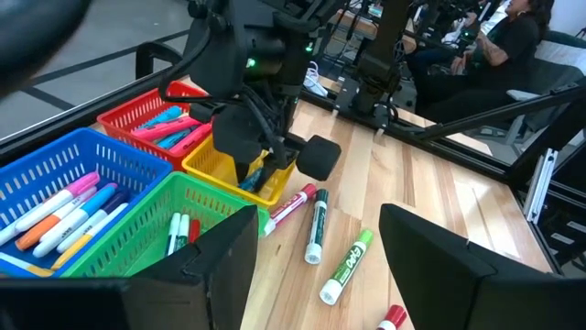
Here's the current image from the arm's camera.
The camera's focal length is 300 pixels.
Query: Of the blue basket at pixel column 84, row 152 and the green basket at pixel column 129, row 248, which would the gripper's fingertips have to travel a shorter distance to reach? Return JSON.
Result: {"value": "green basket"}
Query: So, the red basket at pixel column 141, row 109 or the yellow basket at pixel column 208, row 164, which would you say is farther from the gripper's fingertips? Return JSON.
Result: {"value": "red basket"}
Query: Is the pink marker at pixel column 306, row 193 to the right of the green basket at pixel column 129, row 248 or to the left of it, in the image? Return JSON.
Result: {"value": "right"}
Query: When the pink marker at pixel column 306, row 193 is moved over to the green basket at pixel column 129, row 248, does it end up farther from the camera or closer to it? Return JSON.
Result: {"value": "closer"}
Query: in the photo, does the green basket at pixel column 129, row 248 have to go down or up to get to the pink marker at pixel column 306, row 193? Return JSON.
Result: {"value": "up"}
